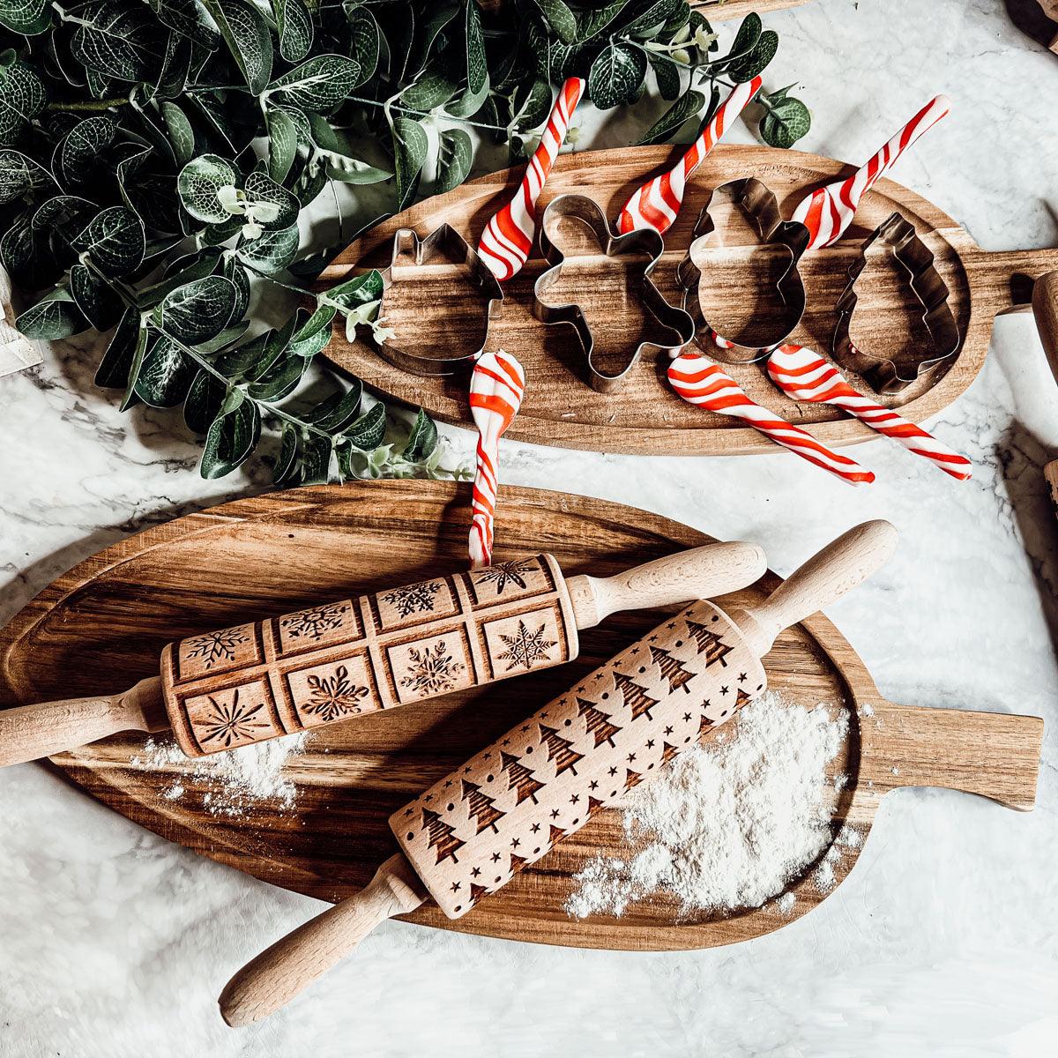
the engraved rolling pin near (x=559, y=771) depth from viewpoint	44.3 centimetres.
est. distance the engraved rolling pin near (x=559, y=771) to the metal cookie cutter near (x=609, y=249)	23.3 centimetres.
depth reading for the twisted candy stick near (x=491, y=425)	48.3 centimetres.
lens-to-metal cookie cutter near (x=609, y=249) distance	50.5 centimetres.
the point at (x=709, y=480) camera depth	53.1 centimetres.
the pile of white flour near (x=726, y=816) z distance from camera	48.5 centimetres.
